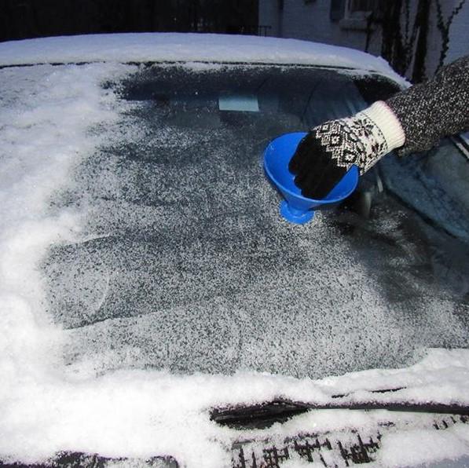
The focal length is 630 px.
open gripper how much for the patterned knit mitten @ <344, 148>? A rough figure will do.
That'd be about 10 cm.
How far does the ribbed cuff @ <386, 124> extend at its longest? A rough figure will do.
Approximately 8 cm.
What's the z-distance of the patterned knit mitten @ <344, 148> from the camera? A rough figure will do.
94 cm.
